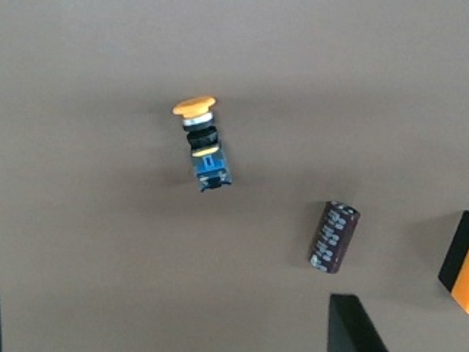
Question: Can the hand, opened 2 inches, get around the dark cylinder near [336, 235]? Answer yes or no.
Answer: Yes

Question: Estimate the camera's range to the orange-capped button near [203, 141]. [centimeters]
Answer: Estimated at 49 centimeters.

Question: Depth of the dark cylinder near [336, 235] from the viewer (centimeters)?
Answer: Approximately 51 centimeters.

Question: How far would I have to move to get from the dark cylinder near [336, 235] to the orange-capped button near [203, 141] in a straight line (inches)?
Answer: I get 6 inches.

